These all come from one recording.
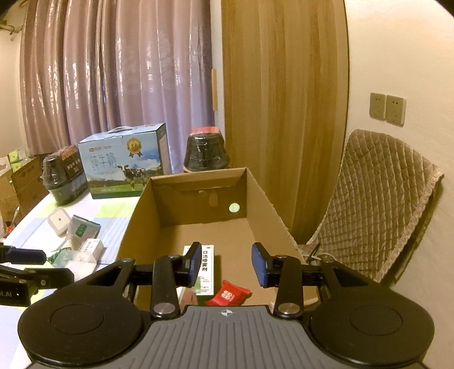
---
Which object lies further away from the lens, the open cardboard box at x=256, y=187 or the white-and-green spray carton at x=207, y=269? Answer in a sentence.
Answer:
Of the open cardboard box at x=256, y=187 and the white-and-green spray carton at x=207, y=269, the camera is farther from the open cardboard box.
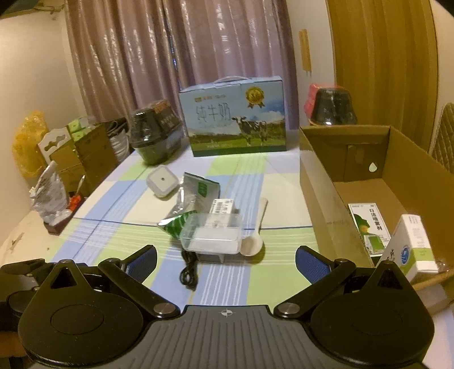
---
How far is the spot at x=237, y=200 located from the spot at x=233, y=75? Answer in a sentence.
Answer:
Measured point to point, the spot at x=237, y=200 and the spot at x=233, y=75 are 1215 mm apart.
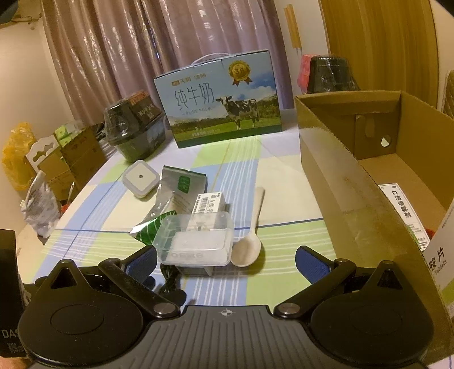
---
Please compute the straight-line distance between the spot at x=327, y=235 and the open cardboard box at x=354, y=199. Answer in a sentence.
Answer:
From the spot at x=327, y=235 to the open cardboard box at x=354, y=199 it is 116 mm.
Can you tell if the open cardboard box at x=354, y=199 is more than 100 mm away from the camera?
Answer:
yes
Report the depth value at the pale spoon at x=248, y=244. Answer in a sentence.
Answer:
The range from the camera to the pale spoon at x=248, y=244 is 252 mm.
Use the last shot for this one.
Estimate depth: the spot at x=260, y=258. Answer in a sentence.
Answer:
Seen from the camera, the spot at x=260, y=258 lies at a depth of 241 mm.
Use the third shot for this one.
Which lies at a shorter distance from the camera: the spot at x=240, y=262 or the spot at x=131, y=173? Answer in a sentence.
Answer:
Out of the spot at x=240, y=262 and the spot at x=131, y=173, closest to the camera is the spot at x=240, y=262.
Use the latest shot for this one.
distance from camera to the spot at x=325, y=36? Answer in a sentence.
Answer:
Looking through the camera, the spot at x=325, y=36 is about 451 mm away.
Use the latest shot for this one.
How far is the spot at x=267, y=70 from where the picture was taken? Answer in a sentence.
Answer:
The spot at x=267, y=70 appears at a camera distance of 391 mm.
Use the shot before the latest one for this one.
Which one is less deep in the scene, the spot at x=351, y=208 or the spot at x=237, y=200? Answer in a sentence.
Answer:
In the depth comparison of the spot at x=351, y=208 and the spot at x=237, y=200, the closer one is the spot at x=351, y=208.
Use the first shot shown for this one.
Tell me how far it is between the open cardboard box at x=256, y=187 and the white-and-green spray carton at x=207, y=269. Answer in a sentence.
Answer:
Measured point to point, the open cardboard box at x=256, y=187 and the white-and-green spray carton at x=207, y=269 are 171 mm apart.
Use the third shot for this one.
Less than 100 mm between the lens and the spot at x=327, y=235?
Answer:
no
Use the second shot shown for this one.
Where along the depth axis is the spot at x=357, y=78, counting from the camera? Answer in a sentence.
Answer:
The distance between the lens and the spot at x=357, y=78 is 529 mm.
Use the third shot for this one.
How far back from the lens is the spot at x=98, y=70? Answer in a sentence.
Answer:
The spot at x=98, y=70 sits 1189 mm from the camera.
